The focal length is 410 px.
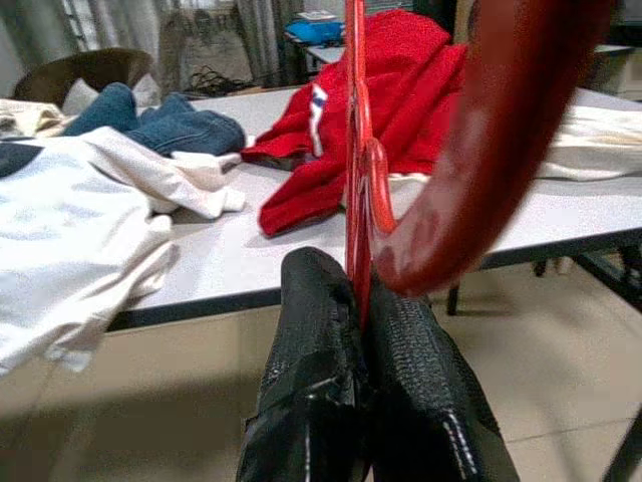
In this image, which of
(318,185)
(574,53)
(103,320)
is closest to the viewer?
(574,53)

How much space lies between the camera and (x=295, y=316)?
6.5 cm

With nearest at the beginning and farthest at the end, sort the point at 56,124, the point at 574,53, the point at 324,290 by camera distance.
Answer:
the point at 574,53
the point at 324,290
the point at 56,124

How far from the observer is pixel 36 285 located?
0.247 metres

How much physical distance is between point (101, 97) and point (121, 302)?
33.0 centimetres

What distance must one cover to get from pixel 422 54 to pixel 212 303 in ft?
1.005

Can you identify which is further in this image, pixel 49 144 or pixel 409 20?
pixel 409 20

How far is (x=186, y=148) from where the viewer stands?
1.530 ft

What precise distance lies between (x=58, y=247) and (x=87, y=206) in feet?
0.111

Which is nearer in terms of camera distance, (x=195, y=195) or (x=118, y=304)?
(x=118, y=304)

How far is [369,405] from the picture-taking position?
0.059m

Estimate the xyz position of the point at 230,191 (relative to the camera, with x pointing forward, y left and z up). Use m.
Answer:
(0.423, 0.090, 0.048)

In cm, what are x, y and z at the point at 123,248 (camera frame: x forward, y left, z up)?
(27.3, 12.9, -0.7)

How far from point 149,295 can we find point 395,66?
30.3 cm

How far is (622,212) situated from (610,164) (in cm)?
7.0

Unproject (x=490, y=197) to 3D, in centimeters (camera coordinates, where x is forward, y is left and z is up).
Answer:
(4.5, -1.9, 0.4)

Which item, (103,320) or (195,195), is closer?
(103,320)

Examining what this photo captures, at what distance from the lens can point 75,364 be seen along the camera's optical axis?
256mm

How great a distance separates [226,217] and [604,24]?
36.6 centimetres

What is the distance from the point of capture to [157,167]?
33.8cm

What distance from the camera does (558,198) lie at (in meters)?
0.363

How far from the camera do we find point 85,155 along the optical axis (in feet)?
0.950

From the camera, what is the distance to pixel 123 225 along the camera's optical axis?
284 millimetres
